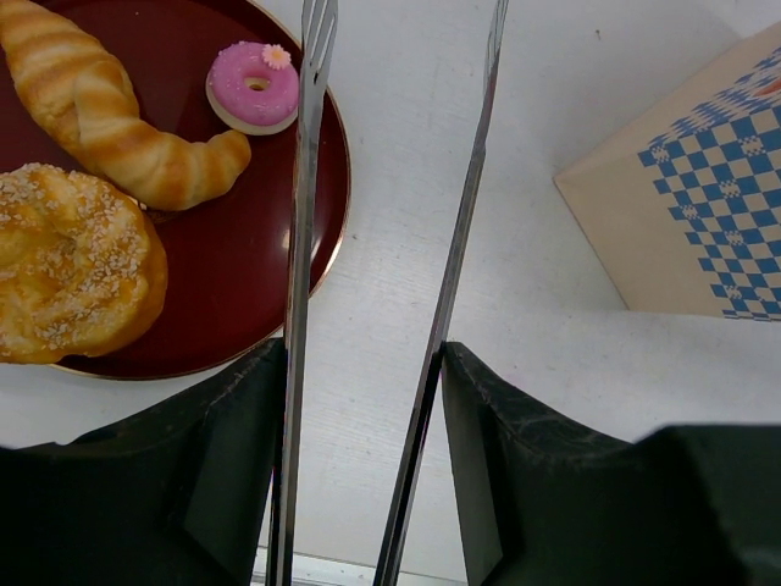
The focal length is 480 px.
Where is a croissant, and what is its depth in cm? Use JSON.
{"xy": [98, 104], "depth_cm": 29.6}
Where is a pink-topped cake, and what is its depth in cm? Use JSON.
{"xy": [253, 86], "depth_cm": 35.7}
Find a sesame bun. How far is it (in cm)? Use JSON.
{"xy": [67, 263], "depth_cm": 30.6}
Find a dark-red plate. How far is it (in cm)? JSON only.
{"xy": [232, 269], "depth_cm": 37.6}
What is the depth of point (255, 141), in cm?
37.7
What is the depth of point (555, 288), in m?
0.448
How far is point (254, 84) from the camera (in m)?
0.357
